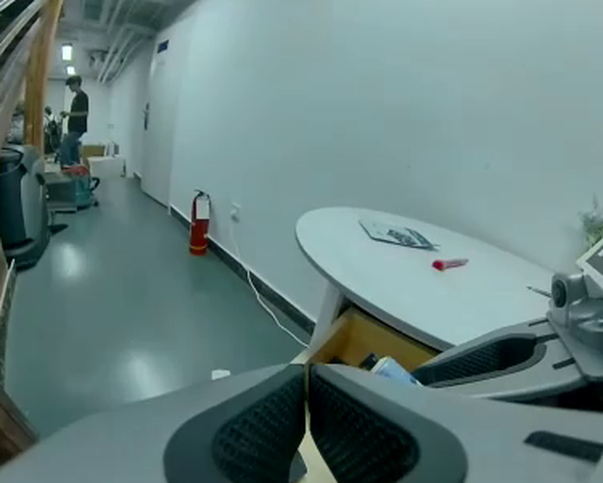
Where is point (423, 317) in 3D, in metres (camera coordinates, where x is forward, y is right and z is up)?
(0.220, 0.121, -0.076)

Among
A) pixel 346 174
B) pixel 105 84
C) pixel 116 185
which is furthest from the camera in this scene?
pixel 105 84

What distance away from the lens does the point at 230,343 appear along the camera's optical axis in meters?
1.104

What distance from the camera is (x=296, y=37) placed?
3.378ft

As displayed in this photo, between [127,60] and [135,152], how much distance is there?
6.555 ft

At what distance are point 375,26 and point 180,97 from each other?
1.947 meters

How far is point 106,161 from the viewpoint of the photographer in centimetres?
358.4

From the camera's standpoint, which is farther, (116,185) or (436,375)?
(116,185)

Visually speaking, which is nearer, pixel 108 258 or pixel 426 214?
pixel 426 214

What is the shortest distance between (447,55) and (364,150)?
0.456 meters

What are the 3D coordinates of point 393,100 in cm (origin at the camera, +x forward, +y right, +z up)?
(78.6, 33.3, 51.5)

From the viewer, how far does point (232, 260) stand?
1.673m

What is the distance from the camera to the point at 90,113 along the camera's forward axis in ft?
11.687

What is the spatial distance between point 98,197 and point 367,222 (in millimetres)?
3437

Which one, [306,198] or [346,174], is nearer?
[346,174]

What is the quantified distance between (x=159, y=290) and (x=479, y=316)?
5.057ft

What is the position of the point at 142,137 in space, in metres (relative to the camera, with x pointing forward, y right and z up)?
(3.150, -2.403, 1.568)

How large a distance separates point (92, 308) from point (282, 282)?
3.495 feet

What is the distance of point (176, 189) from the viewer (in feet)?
7.356

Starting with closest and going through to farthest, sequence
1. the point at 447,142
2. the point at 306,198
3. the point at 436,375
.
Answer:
the point at 436,375
the point at 447,142
the point at 306,198

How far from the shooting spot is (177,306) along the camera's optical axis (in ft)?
4.119

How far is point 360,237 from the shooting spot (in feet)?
1.364

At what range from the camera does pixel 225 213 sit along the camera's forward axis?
5.431 feet
